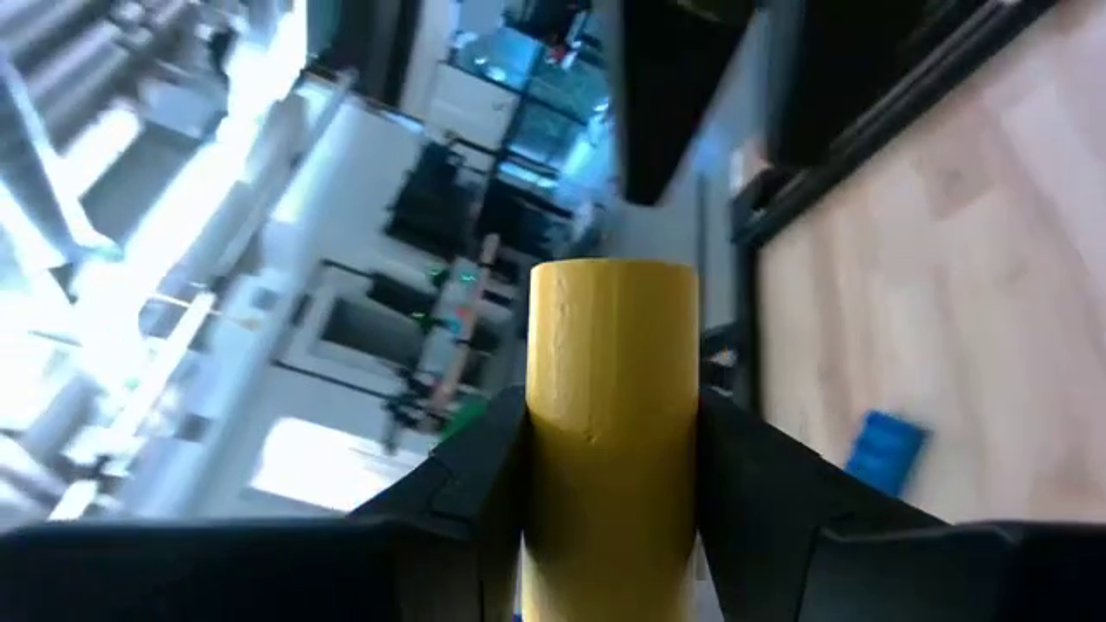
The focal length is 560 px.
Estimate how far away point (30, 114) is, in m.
2.679
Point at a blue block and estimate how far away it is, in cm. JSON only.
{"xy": [892, 439], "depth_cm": 33.8}
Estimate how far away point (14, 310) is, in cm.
313.9
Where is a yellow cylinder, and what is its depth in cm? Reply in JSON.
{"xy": [612, 356], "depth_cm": 8.6}
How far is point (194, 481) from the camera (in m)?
3.921
